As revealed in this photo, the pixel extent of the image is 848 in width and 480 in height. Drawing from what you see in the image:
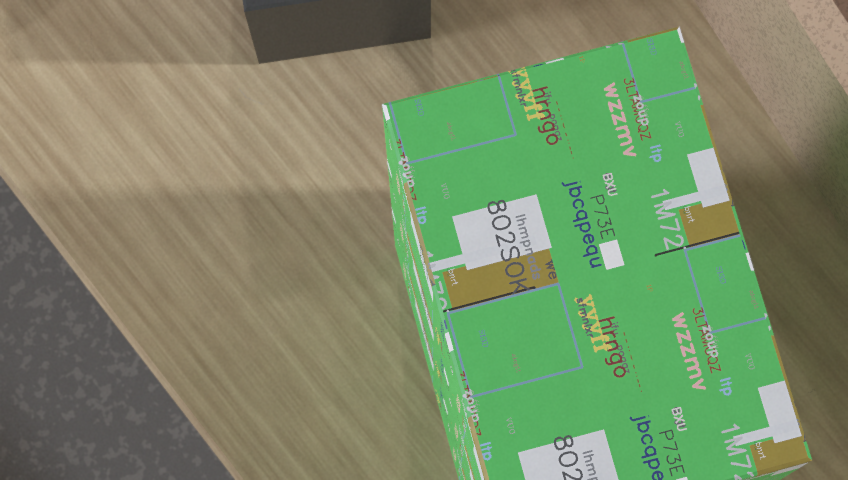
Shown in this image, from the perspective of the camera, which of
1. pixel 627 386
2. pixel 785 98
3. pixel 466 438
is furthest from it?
pixel 785 98

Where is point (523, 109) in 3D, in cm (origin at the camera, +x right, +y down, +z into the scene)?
(2.2, -2.9, 47.5)

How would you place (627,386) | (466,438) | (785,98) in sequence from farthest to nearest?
(785,98) → (466,438) → (627,386)

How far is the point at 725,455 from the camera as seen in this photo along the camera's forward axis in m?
0.459

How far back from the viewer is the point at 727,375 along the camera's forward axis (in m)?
0.462

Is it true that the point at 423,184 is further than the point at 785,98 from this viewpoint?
No

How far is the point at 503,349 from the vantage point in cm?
46.4

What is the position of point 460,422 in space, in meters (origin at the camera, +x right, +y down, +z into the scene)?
(0.009, 0.043, 0.505)

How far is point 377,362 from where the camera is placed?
62.2cm

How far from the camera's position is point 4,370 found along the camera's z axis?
1556 millimetres

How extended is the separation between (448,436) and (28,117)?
0.519 feet

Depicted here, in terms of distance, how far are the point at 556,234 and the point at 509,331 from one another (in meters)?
0.024

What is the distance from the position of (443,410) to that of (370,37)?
116 millimetres

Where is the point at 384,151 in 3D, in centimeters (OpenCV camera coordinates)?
(-1.2, -2.6, 63.5)

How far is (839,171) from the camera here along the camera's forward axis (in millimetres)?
602

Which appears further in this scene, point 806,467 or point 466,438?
point 806,467

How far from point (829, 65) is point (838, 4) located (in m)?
0.084

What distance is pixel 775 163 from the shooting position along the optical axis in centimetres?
63.3

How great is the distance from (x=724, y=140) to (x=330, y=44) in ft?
0.394

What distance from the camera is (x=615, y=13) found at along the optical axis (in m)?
0.643

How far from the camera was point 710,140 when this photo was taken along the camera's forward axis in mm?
473

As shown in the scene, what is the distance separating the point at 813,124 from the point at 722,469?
17.0 centimetres
